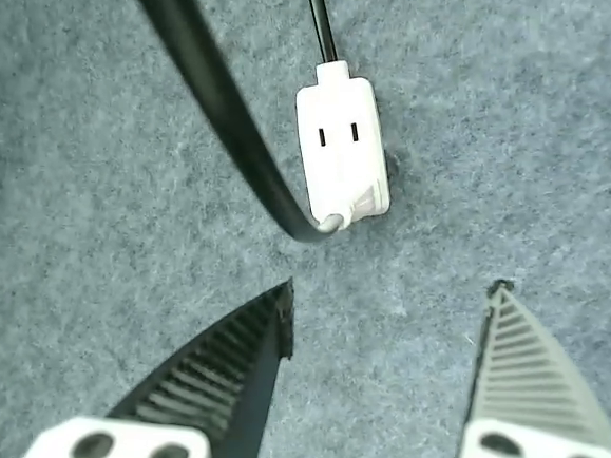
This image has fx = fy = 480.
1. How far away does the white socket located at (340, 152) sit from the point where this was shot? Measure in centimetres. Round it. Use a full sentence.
From the viewpoint of this photo, the white socket located at (340, 152) is 17 centimetres away.
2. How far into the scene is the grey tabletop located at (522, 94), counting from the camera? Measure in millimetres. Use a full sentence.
The grey tabletop located at (522, 94) is at a depth of 175 millimetres.
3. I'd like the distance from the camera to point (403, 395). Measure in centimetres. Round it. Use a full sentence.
Relative to the camera, point (403, 395) sits at a depth of 21 centimetres.
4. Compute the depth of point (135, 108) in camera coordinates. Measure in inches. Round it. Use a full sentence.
The camera sees point (135, 108) at a depth of 8 inches.
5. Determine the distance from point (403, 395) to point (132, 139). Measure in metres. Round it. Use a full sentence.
The straight-line distance between point (403, 395) and point (132, 139) is 0.16 metres.
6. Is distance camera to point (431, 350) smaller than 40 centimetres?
yes
